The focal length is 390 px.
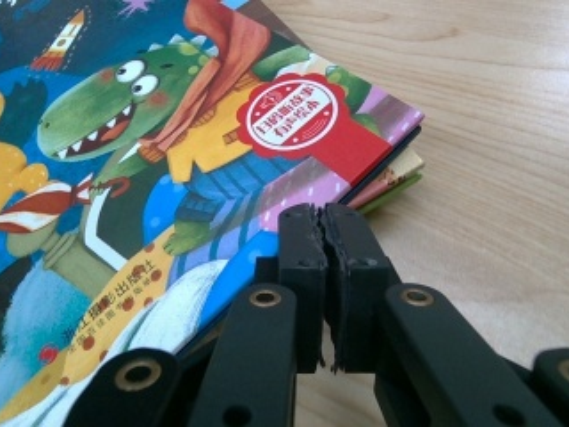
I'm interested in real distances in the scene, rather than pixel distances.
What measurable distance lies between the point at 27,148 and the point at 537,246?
179 millimetres

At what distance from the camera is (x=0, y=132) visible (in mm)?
156

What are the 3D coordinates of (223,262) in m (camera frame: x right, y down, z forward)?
(-0.015, 0.012, 0.093)

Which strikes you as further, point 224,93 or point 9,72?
point 9,72

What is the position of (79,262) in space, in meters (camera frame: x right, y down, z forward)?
(-0.054, 0.013, 0.100)

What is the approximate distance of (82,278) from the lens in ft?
0.32

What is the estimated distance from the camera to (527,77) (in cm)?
15.1

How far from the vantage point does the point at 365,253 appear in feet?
0.25

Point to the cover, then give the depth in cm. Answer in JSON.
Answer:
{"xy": [88, 178], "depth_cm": 12.2}

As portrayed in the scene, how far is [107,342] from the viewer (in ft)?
0.29

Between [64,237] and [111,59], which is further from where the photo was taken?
[111,59]

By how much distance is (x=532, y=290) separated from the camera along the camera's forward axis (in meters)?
0.11

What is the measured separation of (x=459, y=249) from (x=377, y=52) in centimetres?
10.1

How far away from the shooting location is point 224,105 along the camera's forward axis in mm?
128

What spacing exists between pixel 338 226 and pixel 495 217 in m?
0.07

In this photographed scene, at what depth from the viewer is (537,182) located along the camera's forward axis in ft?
0.42

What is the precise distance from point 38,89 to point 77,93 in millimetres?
22

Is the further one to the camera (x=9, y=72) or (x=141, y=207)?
(x=9, y=72)
